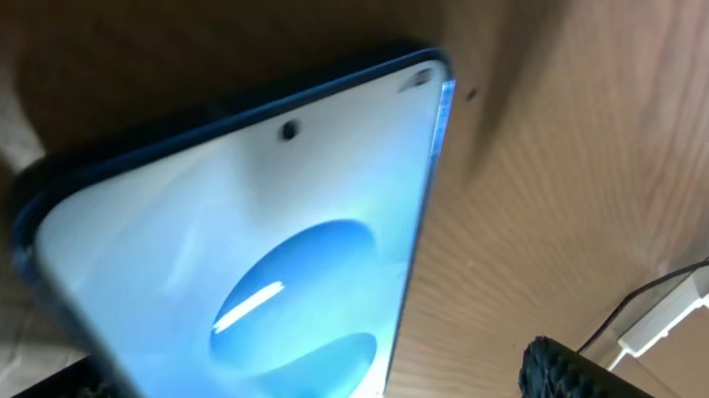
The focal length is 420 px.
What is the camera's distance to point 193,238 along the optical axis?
7.0 cm

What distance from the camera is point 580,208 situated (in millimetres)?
192

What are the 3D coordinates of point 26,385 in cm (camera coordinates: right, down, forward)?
(-6.7, 3.8, 8.2)

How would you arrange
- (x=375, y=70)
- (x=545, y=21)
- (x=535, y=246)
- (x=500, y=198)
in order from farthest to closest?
1. (x=535, y=246)
2. (x=500, y=198)
3. (x=545, y=21)
4. (x=375, y=70)

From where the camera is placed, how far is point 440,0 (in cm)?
8.2

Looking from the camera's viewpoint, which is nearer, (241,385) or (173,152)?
(173,152)

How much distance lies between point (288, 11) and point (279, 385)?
95mm

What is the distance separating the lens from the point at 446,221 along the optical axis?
0.13 metres

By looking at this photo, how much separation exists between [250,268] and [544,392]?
6.5cm

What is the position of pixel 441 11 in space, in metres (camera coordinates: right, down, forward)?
(0.017, -0.036, 0.083)

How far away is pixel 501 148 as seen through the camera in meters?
0.12

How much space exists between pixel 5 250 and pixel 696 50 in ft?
0.69

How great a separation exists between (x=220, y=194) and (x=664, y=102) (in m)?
0.18

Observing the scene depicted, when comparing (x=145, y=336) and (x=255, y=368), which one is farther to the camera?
(x=255, y=368)

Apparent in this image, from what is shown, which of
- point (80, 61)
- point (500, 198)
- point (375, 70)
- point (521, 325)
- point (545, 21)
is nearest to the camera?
point (80, 61)

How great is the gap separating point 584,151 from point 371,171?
0.11m

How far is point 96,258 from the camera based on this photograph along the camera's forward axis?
6.1cm

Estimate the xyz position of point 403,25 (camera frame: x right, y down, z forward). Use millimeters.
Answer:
(9, -33, 80)

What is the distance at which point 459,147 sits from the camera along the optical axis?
0.372 feet

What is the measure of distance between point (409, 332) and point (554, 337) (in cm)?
22.1

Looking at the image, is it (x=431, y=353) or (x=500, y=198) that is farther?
(x=431, y=353)

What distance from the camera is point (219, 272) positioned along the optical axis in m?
0.08

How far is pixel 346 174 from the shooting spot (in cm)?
8.3
